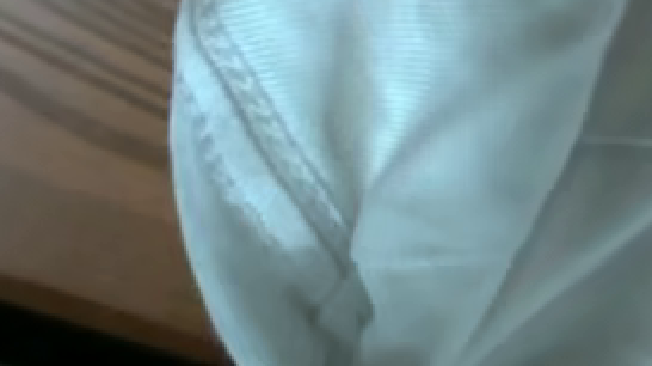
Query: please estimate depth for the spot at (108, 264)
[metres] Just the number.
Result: 0.296
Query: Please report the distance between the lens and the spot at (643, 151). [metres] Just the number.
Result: 0.214
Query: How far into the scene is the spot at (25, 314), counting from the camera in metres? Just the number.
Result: 0.322
